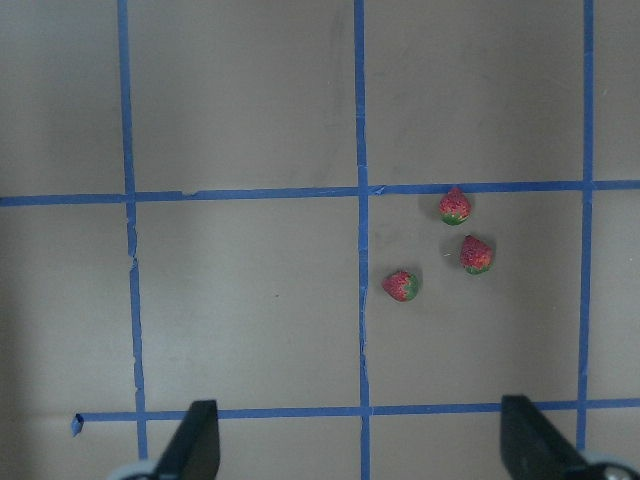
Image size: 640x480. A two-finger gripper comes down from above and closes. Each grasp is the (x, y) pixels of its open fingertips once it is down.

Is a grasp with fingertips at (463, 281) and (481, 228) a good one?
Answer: Yes

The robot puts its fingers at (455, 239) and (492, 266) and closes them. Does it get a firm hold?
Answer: Yes

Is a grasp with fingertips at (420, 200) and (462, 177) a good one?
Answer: No

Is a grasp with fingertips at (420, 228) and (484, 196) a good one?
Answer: Yes

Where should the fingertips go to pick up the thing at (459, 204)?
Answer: [[448, 234], [450, 178]]

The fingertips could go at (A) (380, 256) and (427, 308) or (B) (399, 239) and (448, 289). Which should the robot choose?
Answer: A

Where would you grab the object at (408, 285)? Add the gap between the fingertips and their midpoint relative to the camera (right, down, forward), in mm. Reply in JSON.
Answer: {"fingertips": [[383, 302], [418, 266]], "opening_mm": 53, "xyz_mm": [83, 45, 484]}

